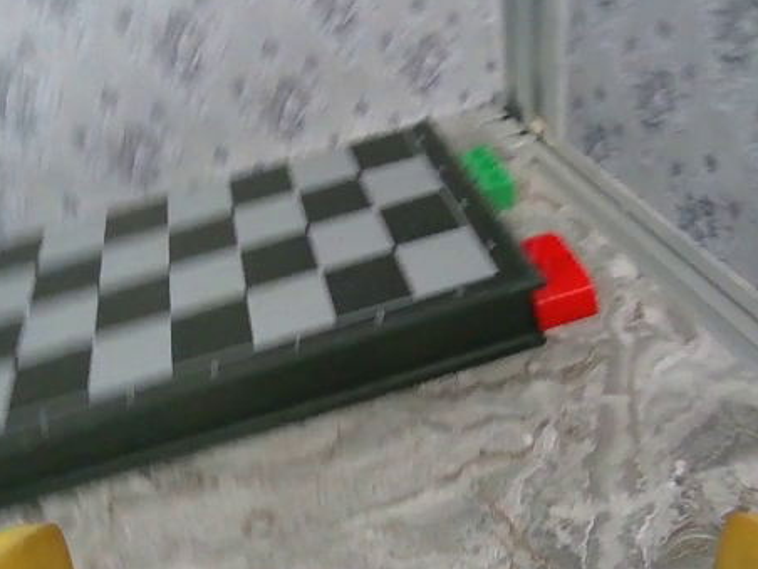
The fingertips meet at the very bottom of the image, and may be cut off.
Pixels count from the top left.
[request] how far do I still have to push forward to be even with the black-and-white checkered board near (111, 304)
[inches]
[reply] 9.6
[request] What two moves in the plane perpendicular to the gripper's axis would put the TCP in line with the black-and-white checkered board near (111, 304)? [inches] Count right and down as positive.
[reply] [-5.8, 3.0]
